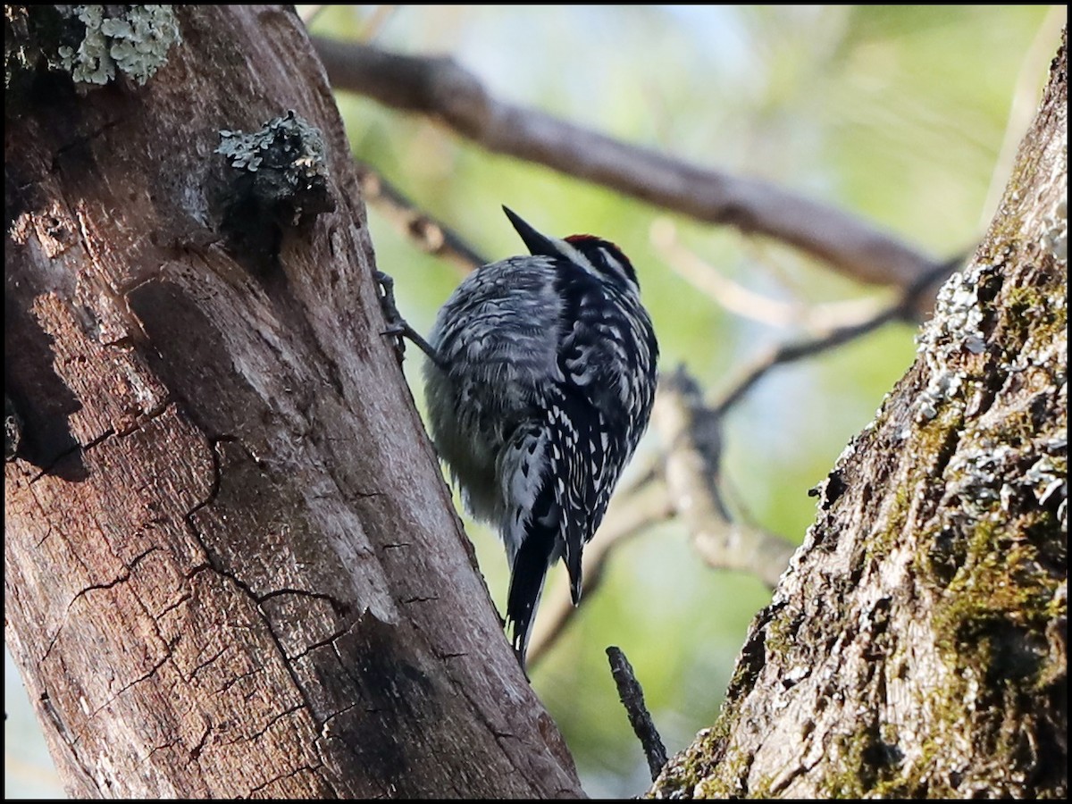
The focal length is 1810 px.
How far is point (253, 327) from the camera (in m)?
0.585
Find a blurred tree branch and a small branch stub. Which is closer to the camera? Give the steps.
Blurred tree branch: pixel (621, 161), depth ≈ 104.5 cm
Small branch stub: pixel (637, 709), depth ≈ 58.4 cm
Comparison: 58.4 < 104.5
Closer: small branch stub
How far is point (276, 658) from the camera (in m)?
0.549
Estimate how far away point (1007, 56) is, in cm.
119.3
